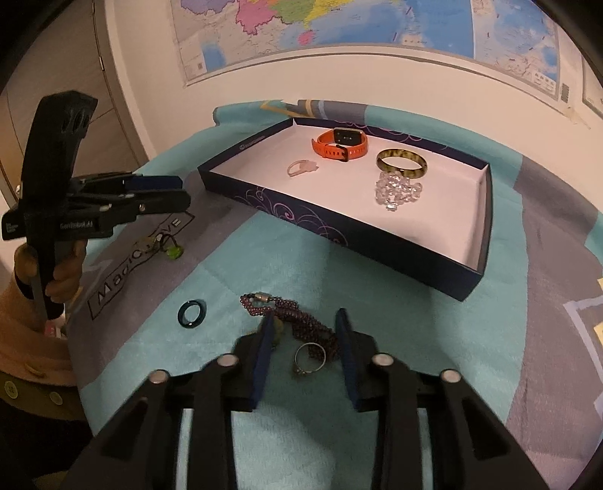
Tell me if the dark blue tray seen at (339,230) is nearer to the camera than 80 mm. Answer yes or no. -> no
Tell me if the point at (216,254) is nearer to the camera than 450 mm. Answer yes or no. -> yes
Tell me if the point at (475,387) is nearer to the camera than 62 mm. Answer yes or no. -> no
